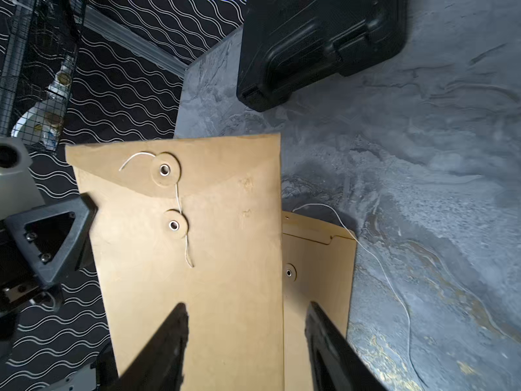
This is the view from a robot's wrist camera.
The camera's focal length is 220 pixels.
Q1. Which vertical direction in the frame moves the gripper away from the black plastic tool case at pixel column 305, row 39?
A1. down

Q2. To reach where the brown paper file bag at pixel column 229, row 291 sits, must the black plastic tool case at pixel column 305, row 39 move closer to the camera or farther from the camera?
A2. closer

Q3. Tell me: right or left, which direction moves the gripper away from the black plastic tool case at pixel column 305, row 39?
A3. left

